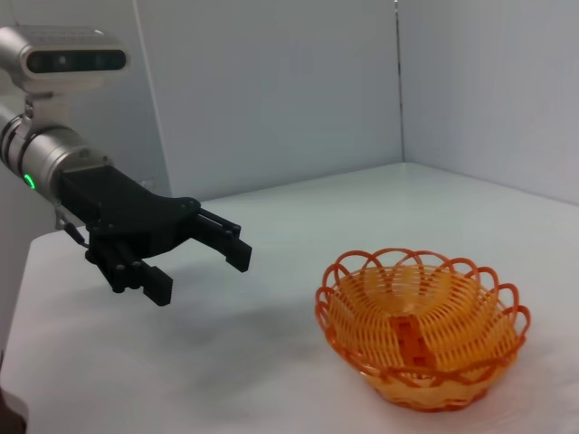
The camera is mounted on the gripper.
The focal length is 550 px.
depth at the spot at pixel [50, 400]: 37.2 cm
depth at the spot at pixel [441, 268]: 42.2 cm
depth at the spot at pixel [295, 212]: 73.2 cm
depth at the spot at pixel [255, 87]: 83.8 cm
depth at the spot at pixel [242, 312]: 46.3 cm
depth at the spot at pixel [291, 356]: 38.8 cm
